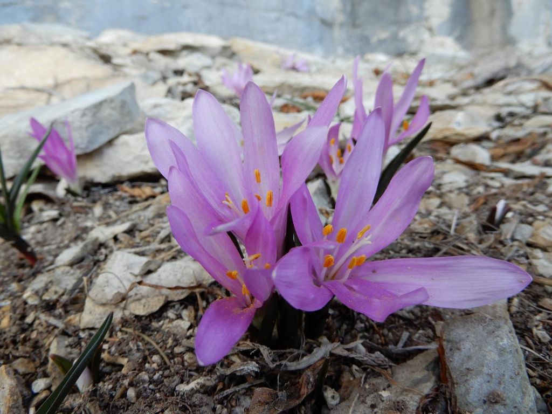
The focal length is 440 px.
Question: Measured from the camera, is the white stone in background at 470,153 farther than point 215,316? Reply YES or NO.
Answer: YES

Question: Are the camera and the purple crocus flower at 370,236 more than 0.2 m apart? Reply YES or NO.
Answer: NO

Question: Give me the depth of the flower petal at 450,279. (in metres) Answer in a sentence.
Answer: Its depth is about 0.087 m.

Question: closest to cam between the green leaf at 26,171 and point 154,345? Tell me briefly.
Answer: Going with point 154,345.

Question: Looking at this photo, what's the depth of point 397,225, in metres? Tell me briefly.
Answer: Depth: 0.095 m.

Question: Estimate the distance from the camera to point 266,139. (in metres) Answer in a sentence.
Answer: It's roughly 0.097 m from the lens.

